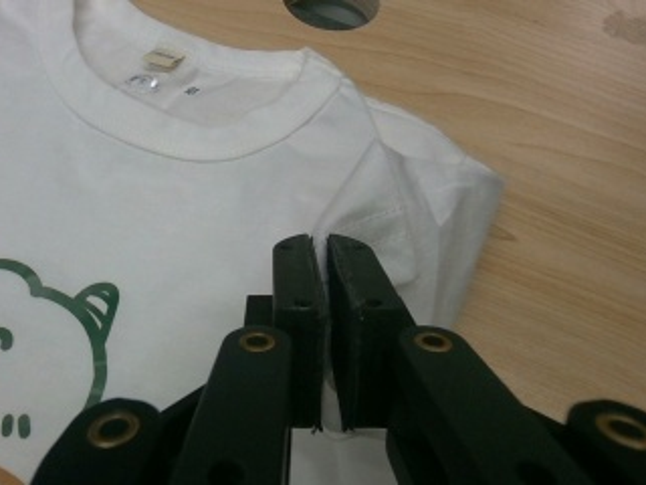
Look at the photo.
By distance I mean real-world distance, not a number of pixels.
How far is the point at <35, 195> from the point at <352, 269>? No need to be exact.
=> 5 inches
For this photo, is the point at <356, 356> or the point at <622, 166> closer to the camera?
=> the point at <356, 356>
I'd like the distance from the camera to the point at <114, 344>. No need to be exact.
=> 5 inches
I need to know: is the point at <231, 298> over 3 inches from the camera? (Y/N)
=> Y
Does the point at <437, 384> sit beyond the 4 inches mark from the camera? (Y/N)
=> N
